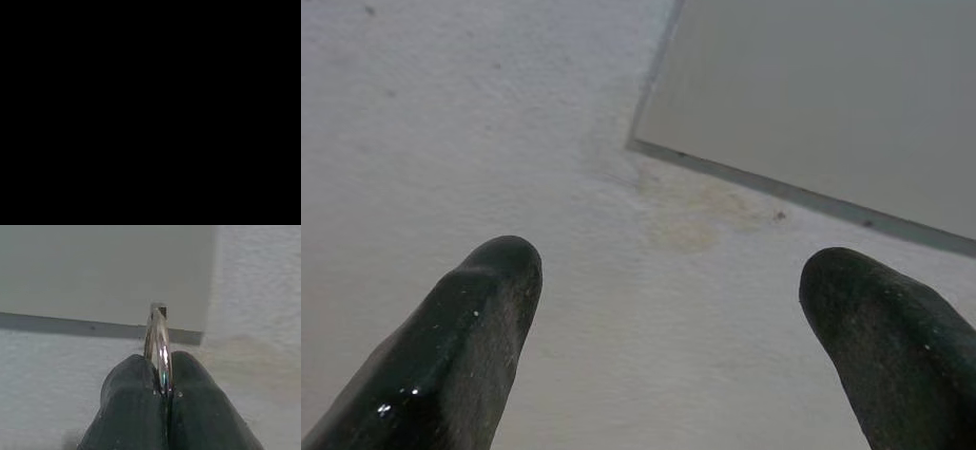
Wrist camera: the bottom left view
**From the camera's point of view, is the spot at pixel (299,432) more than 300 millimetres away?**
no

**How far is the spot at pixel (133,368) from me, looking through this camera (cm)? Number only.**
8.8

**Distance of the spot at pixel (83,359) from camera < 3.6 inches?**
no

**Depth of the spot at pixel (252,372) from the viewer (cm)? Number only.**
20.9

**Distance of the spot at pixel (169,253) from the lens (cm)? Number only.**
18.6

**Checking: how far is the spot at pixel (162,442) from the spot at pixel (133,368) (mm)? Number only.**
26

